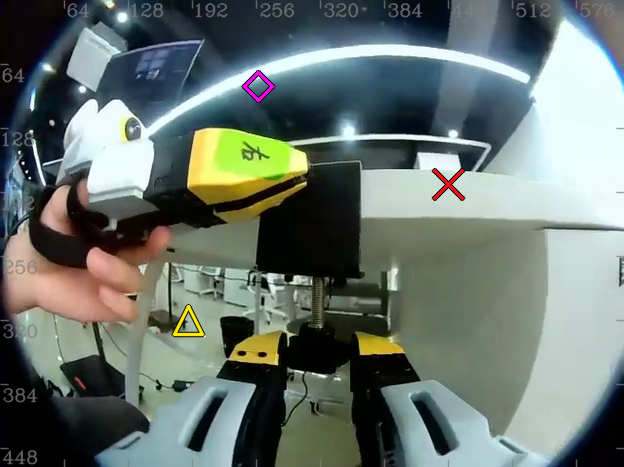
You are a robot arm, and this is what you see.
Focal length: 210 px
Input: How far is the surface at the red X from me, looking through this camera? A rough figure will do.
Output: Somewhere near 3 inches.
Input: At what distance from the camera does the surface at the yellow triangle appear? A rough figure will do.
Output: 66 inches, roughly.
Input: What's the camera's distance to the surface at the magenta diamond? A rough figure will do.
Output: 84 inches or so.
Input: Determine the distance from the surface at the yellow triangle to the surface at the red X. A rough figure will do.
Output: 91 inches
